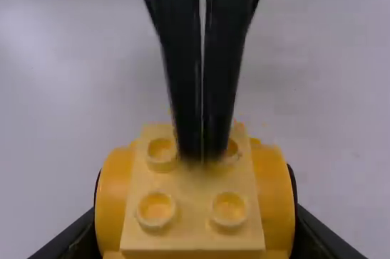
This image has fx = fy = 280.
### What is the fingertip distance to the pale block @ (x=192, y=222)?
1.3 in

